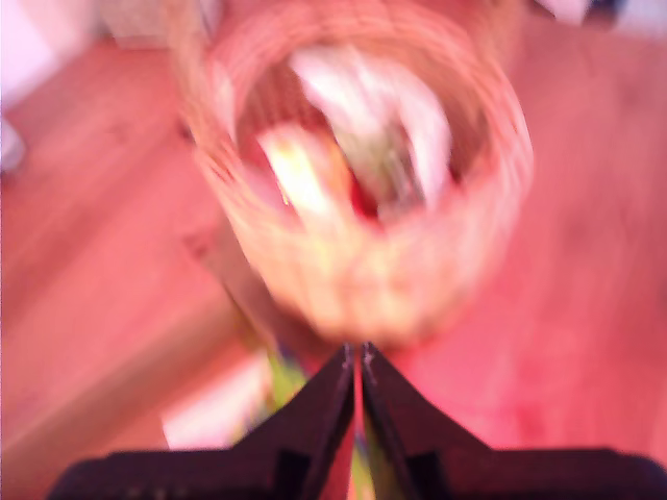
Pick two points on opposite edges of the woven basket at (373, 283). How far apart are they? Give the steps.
Real size: about 17.4 cm
Edge pixels: (225, 210), (521, 114)
Size in the image = sqrt((521 - 225)^2 + (210 - 114)^2) = 311 px
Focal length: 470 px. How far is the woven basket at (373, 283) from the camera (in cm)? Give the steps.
Depth = focal length * real size / size in the image = 470 * 17.4 / 311 = 26.3 cm
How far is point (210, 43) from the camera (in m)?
0.53
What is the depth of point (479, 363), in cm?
30.7
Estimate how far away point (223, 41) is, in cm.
53.5
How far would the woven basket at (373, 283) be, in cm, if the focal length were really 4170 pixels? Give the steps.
Depth = focal length * real size / size in the image = 4170 * 17.4 / 311 = 233.3 cm
